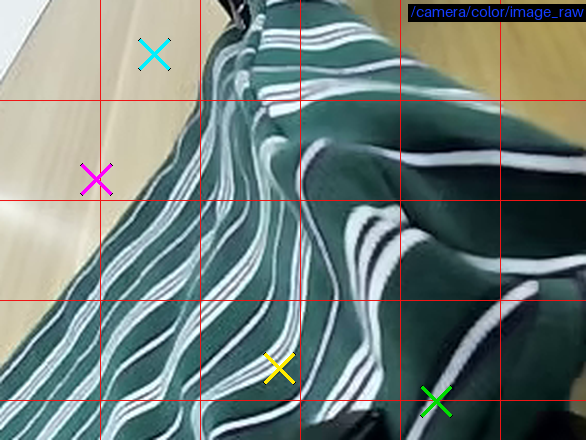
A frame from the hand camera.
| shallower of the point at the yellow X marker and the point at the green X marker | The point at the green X marker. |
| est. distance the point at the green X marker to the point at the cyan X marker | 377 millimetres. |
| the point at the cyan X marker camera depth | 425 millimetres. |
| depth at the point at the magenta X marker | 400 millimetres. |
